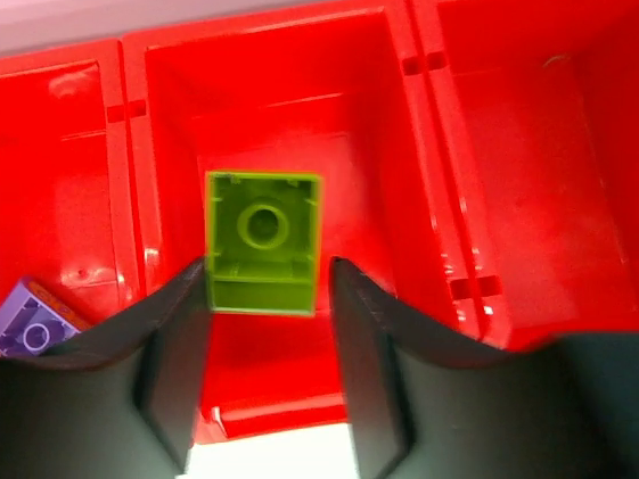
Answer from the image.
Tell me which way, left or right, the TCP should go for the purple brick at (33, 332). Left
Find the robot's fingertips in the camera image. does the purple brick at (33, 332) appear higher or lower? Lower
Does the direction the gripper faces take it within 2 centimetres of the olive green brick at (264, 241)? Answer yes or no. Yes
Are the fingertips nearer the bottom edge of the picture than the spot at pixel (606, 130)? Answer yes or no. Yes
